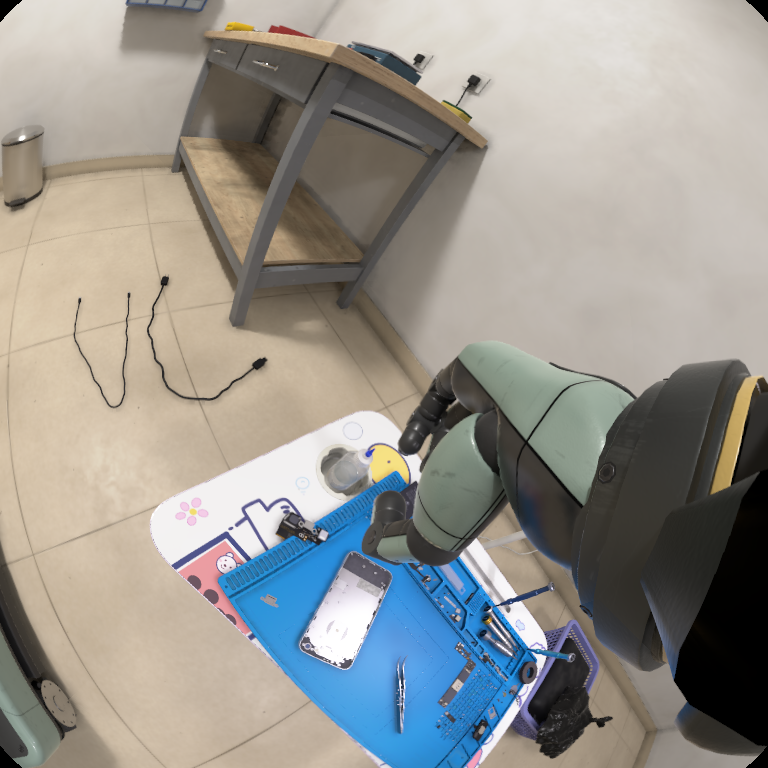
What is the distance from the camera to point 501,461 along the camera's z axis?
0.247 feet

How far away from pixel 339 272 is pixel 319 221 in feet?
1.030

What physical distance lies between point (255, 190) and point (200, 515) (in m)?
1.348

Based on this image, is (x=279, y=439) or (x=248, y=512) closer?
(x=248, y=512)

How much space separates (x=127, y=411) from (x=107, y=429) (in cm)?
7.8

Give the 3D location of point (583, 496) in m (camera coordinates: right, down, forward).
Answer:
(0.038, 0.021, 0.049)

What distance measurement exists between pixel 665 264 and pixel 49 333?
5.973 feet

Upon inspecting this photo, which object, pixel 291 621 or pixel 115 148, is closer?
pixel 291 621

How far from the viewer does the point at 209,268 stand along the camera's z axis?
1085 mm

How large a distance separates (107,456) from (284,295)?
89.4cm

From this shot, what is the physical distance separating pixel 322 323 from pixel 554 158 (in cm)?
103.6

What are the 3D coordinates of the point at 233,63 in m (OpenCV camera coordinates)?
(-0.575, -1.225, 0.667)

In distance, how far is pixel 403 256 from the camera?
46.52 inches

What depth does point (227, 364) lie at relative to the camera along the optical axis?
35.92 inches

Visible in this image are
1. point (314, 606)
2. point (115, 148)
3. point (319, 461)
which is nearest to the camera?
point (314, 606)

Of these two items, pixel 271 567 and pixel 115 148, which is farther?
pixel 115 148

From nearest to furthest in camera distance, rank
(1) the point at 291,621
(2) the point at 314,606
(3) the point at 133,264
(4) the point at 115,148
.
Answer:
(1) the point at 291,621 → (2) the point at 314,606 → (3) the point at 133,264 → (4) the point at 115,148

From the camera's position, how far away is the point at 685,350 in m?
0.605

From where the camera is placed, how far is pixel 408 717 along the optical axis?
0.240 m

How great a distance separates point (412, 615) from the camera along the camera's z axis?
340 millimetres

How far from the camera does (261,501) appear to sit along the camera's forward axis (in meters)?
0.342

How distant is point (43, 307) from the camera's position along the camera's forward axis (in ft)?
1.952

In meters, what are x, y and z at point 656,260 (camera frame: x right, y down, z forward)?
(0.752, -0.341, 0.603)
